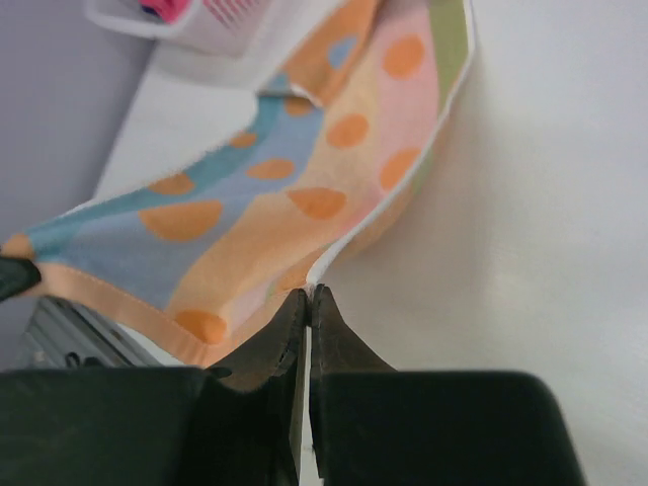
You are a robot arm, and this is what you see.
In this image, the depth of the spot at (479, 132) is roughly 33 centimetres.
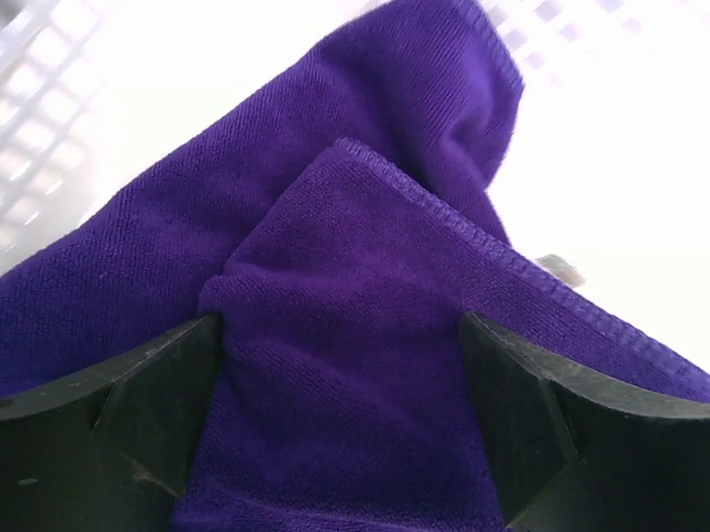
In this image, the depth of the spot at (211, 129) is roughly 14 centimetres.
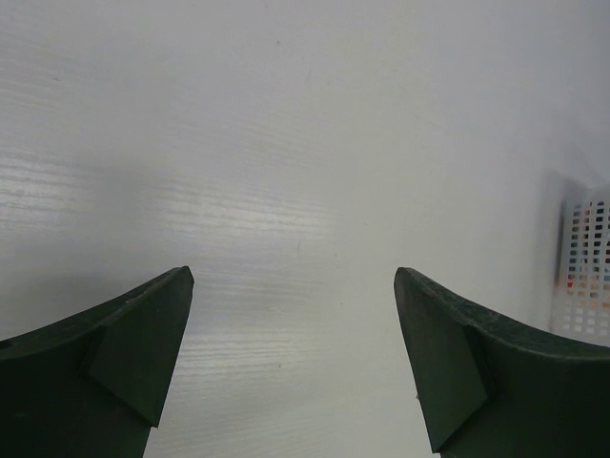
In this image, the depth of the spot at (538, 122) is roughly 46 centimetres.
